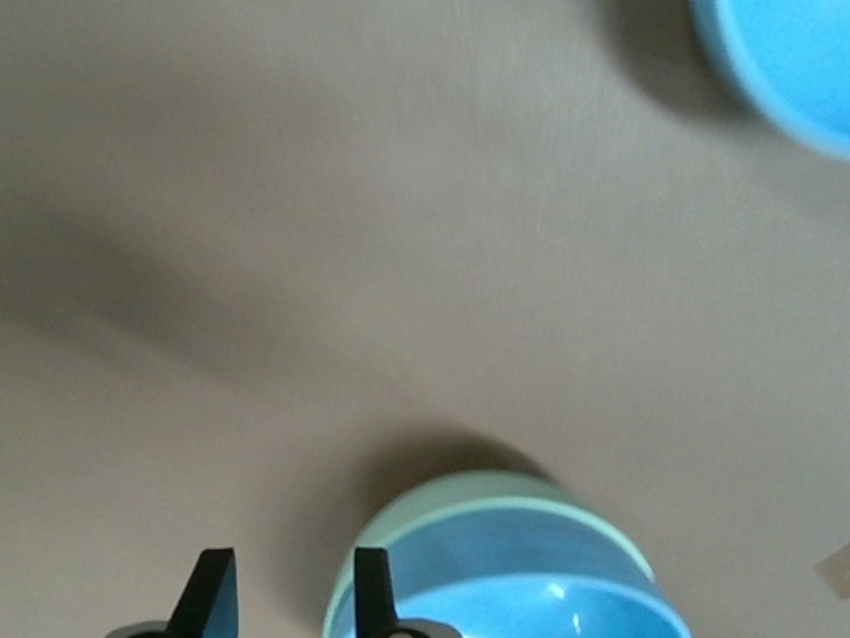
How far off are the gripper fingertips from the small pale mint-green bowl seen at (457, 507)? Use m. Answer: 0.114m
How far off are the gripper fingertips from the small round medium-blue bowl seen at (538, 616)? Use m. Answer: 0.182m
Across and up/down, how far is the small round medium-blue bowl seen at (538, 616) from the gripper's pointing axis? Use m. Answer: right 0.095m / down 0.077m
